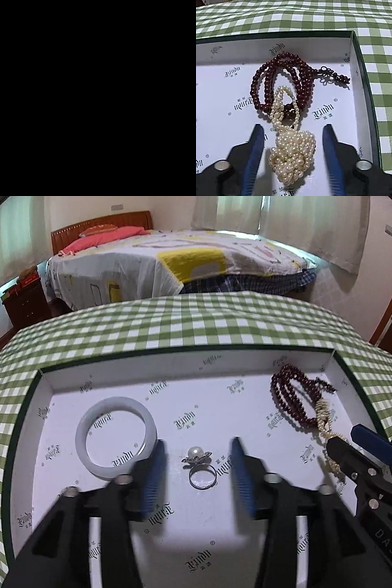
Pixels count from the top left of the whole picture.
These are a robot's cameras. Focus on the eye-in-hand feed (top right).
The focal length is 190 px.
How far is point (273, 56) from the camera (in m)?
0.200
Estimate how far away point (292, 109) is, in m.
0.148
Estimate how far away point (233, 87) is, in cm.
18.6
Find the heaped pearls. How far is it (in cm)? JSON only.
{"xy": [294, 156], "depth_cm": 11.4}
